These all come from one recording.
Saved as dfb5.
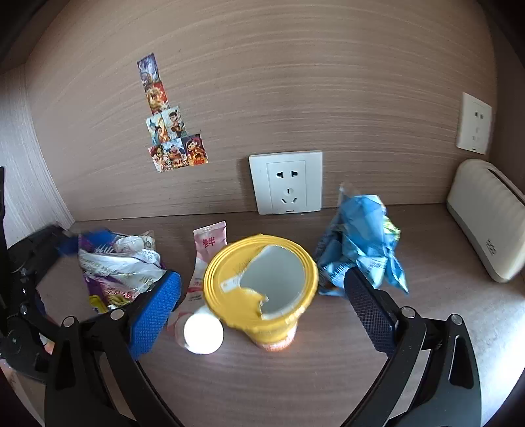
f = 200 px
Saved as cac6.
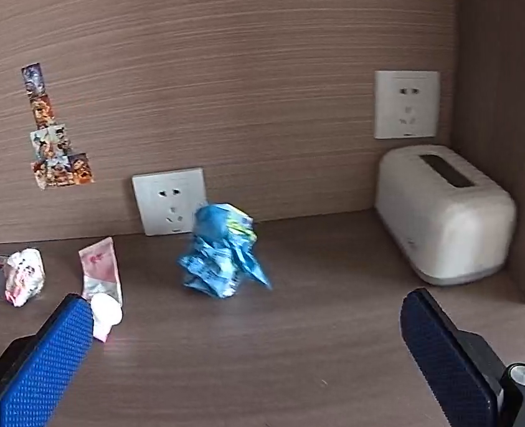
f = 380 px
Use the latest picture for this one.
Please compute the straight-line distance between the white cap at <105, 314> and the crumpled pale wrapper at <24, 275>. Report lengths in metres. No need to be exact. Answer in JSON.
{"answer_m": 0.13}
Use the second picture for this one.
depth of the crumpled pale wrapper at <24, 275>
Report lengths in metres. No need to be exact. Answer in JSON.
{"answer_m": 0.36}
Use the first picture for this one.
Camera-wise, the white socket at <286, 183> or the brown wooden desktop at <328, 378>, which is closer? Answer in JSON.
{"answer": "brown wooden desktop"}
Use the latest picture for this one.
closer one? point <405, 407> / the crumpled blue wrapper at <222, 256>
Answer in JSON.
{"answer": "point <405, 407>"}
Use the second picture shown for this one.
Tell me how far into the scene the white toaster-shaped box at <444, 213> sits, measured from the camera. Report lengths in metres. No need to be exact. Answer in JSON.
{"answer_m": 0.32}
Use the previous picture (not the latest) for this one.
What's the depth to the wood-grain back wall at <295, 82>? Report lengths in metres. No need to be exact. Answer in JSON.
{"answer_m": 0.17}
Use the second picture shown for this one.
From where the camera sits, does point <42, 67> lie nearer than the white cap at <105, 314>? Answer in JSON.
{"answer": false}
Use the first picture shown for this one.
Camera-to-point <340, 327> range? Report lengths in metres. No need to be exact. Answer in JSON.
{"answer_m": 0.14}
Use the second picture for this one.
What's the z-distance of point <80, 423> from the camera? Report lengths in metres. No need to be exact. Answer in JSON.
{"answer_m": 0.24}
